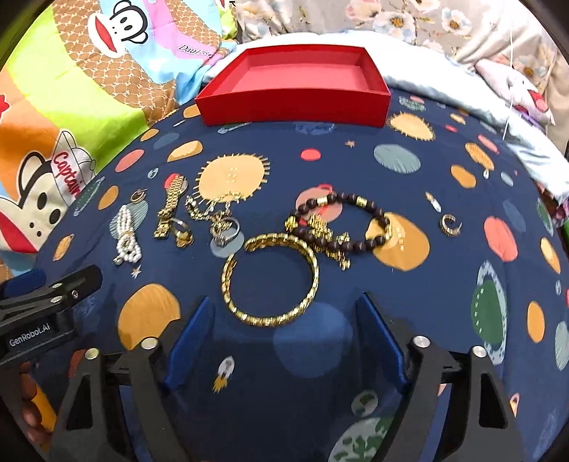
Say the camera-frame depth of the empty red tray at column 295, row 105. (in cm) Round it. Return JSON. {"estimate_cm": 23}
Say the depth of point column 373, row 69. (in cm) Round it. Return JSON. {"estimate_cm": 26}
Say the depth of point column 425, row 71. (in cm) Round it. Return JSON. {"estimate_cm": 41}
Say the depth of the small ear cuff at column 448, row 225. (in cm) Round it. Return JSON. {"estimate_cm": 14}
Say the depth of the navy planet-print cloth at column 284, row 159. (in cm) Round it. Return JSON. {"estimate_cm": 20}
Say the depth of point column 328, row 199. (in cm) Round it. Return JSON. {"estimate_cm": 16}
